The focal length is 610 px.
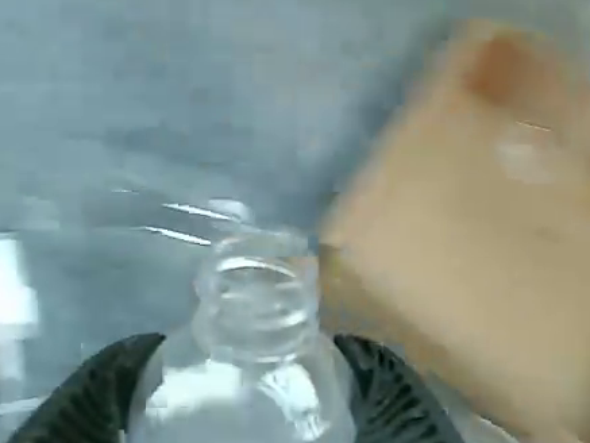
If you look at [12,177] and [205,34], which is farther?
[205,34]

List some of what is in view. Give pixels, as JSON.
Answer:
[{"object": "open bottle", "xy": [254, 301]}]

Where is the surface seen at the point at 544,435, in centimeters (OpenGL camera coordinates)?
(9.6, -8.3, -23.8)

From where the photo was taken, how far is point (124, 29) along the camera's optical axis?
0.309m

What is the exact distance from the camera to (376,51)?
0.328m

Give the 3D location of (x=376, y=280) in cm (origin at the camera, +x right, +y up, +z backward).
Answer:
(3.1, -2.3, -23.6)

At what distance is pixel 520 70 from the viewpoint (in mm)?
308

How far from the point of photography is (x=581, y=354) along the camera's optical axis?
0.275 m

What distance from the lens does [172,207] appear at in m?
0.275

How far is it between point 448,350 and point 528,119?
14.7 centimetres

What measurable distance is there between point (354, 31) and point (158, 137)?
4.81 inches

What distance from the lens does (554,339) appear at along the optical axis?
277 millimetres

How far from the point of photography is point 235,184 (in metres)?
0.284

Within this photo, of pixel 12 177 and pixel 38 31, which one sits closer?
pixel 12 177

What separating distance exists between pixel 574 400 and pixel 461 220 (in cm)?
9.2

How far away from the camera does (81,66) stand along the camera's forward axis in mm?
296

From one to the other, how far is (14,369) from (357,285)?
14.1cm

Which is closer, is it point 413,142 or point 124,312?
point 124,312
